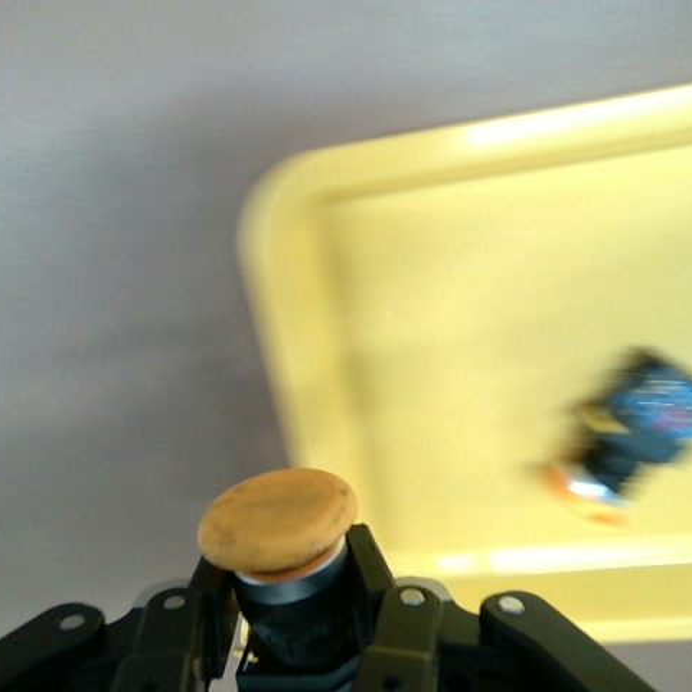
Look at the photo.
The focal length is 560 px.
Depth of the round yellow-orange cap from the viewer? 12.6 centimetres
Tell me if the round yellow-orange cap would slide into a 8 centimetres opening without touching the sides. yes
